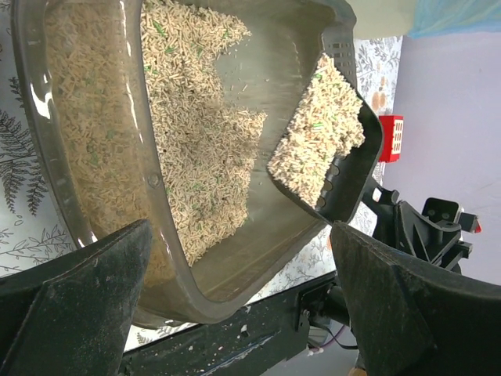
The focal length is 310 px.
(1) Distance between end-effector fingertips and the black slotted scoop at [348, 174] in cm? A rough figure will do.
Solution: About 16 centimeters.
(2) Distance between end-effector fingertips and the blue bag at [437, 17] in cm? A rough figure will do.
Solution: About 44 centimeters.
